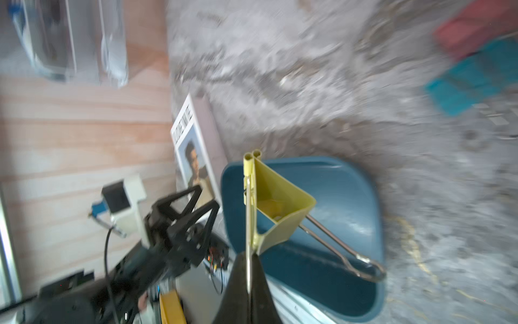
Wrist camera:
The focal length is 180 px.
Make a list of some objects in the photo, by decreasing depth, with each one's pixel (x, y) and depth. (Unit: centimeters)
- clear plastic container: [66, 40], 43.3 cm
- white book: [201, 159], 43.2 cm
- blue plastic tray: [347, 204], 23.5 cm

